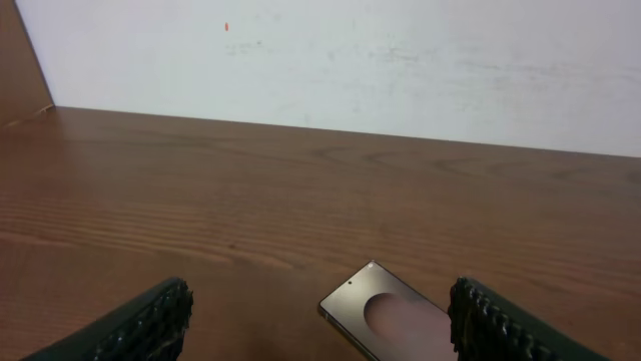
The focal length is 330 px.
Does the phone at (395, 325) lie on the left-hand or right-hand side of the gripper? -> right
Moving forward 2 inches along where it's aimed, does the hand stay short of the phone at (395, 325)? Answer yes or no. -> yes
In the wrist-mounted camera's frame, is an up or a down shift needed to point at the phone at (395, 325)? -> down
